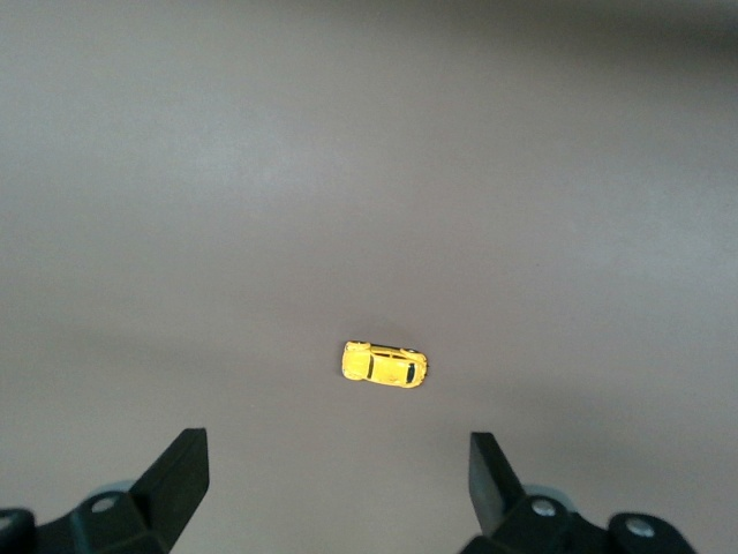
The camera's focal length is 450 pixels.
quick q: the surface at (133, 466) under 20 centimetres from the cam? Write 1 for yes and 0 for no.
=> 0
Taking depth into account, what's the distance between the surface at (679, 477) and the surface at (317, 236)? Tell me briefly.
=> About 55.7 centimetres.
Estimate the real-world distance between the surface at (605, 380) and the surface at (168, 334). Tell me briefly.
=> Estimated: 57.6 centimetres.
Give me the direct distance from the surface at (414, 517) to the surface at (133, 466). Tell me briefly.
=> Roughly 39.7 centimetres in a straight line.
